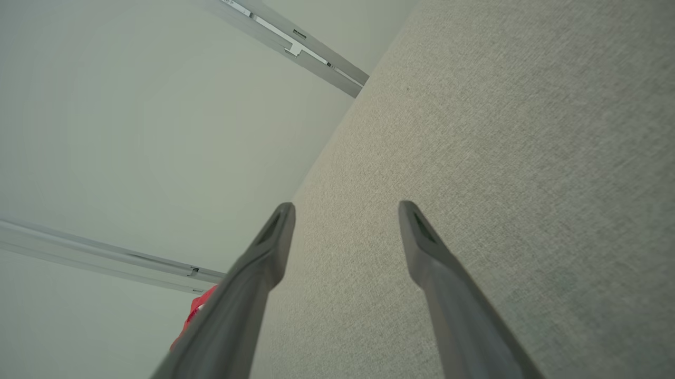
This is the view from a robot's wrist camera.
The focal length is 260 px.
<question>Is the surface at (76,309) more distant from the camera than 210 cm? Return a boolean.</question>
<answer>False</answer>
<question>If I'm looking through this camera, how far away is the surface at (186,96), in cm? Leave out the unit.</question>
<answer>72.7</answer>
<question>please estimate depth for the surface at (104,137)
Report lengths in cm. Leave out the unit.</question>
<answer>76.7</answer>
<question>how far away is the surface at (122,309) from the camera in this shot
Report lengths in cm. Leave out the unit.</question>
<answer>100.9</answer>
